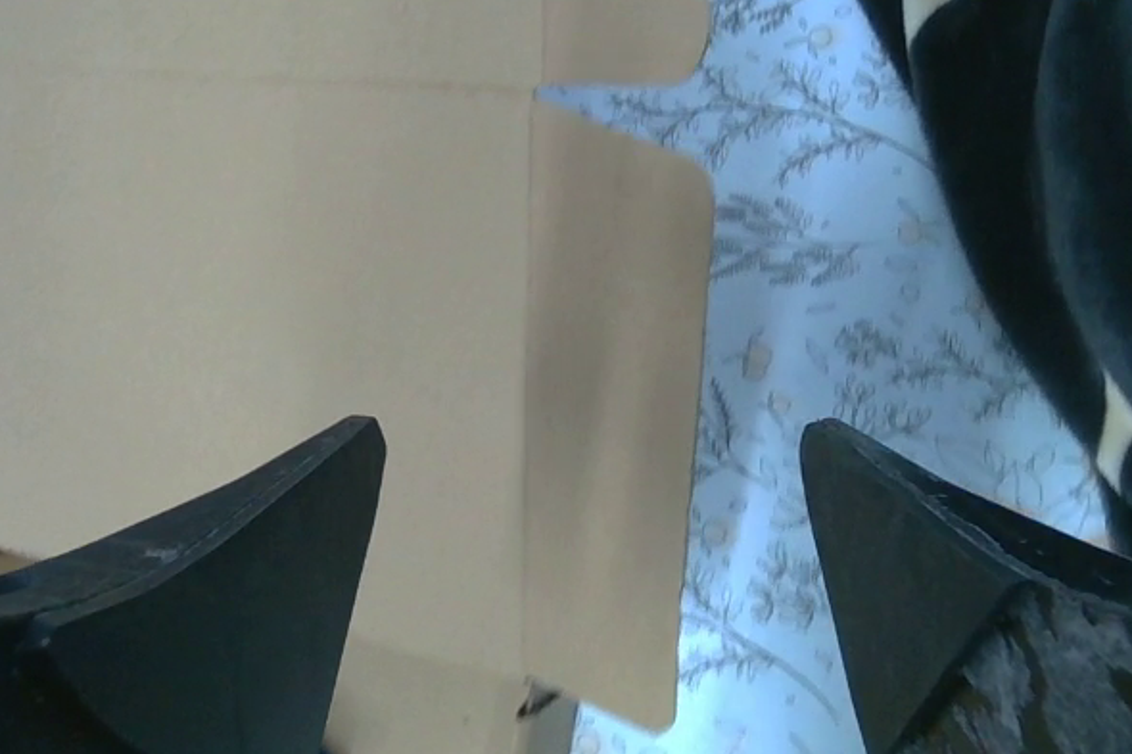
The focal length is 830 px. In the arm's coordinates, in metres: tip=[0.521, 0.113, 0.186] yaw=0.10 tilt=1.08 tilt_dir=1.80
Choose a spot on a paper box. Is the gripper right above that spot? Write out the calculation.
Paper box: pixel (194, 210)
Where the gripper would land: (654, 451)
Error right in the picture ≈ -0.135 m
Error up in the picture ≈ 0.074 m
Picture right, in the arm's axes = (cos(yaw), sin(yaw)) = (cos(0.10), sin(0.10)) = (0.995, 0.100)
Picture up, in the arm's axes = (-sin(yaw), cos(yaw)) = (-0.100, 0.995)
Move = error right × picture right + error up × picture up = -0.135 × (0.995, 0.100) + 0.074 × (-0.100, 0.995) = (-0.142, 0.060) m
Target = tip + move = (0.521, 0.113) + (-0.142, 0.060) = (0.379, 0.173) m
Distance to move = √((-0.142)² + 0.060²) = 0.154 m
Lined up (within 0.02 m)? 0.154 ≥ 0.02, so no
